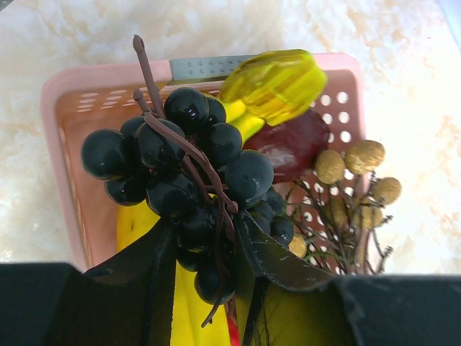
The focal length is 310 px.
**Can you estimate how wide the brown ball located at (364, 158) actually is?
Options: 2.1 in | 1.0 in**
1.0 in

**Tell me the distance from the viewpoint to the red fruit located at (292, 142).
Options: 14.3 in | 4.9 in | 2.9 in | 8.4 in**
8.4 in

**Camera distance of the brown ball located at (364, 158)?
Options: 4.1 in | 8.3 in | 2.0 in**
8.3 in

